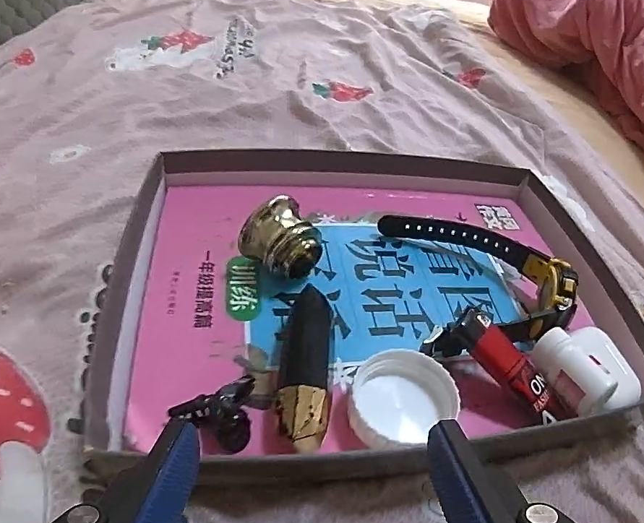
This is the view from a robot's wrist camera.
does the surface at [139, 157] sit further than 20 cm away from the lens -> yes
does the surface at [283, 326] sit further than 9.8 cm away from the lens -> yes
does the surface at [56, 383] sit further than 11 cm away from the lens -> yes
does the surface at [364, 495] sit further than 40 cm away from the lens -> no
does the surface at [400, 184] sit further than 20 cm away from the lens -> yes
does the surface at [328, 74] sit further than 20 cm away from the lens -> yes
